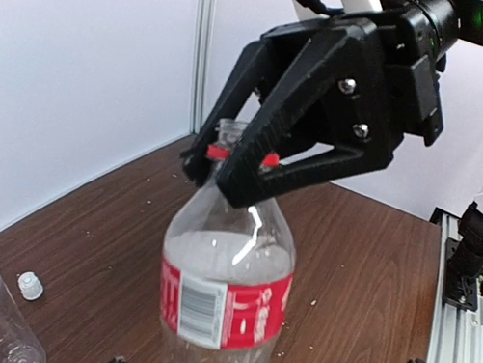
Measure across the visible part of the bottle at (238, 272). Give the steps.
Physical size: about 5.4 cm
Endpoints: (162, 267), (291, 277)
Apparent size = sqrt((291 - 162)^2 + (277 - 267)^2) = 129 px
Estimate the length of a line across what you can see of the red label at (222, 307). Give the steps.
Physical size: about 5.4 cm
Endpoints: (161, 300), (284, 316)
Apparent size = sqrt((284 - 161)^2 + (316 - 300)^2) = 124 px
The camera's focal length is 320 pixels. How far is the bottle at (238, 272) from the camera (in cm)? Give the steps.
Depth = focal length * physical size / apparent size = 320 * 5.4 / 129 = 13.4 cm
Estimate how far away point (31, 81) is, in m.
0.444
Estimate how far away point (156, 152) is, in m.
0.771
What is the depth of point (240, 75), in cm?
14.2
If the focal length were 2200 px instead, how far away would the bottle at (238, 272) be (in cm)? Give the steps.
Depth = focal length * physical size / apparent size = 2200 * 5.4 / 129 = 92.1 cm
